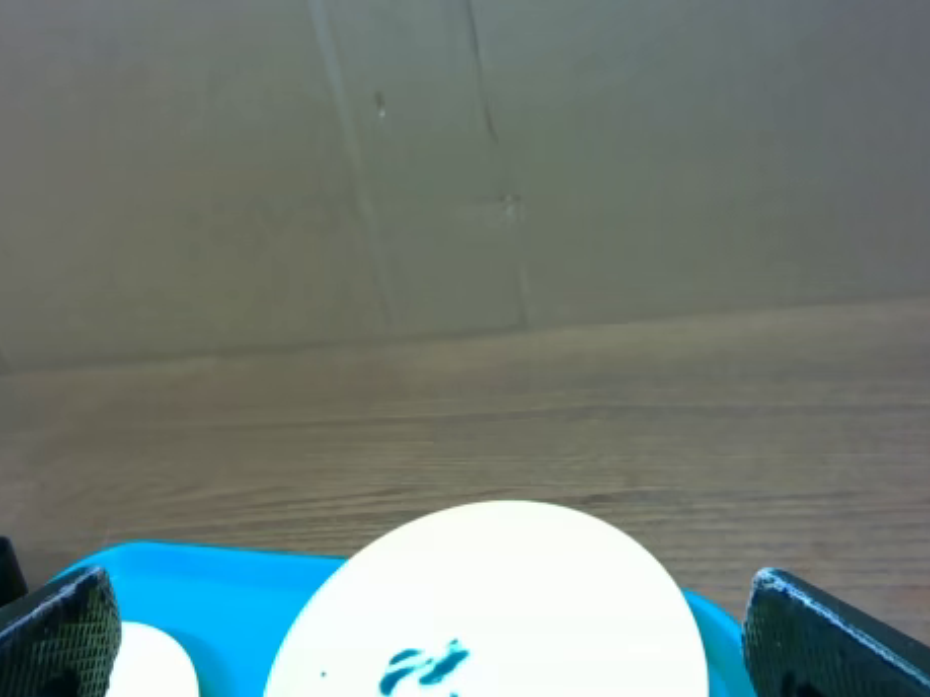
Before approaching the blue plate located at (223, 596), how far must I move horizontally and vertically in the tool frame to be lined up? 4.9 inches to the left, 8.7 inches down
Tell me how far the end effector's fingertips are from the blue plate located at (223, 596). ~13.5 inches
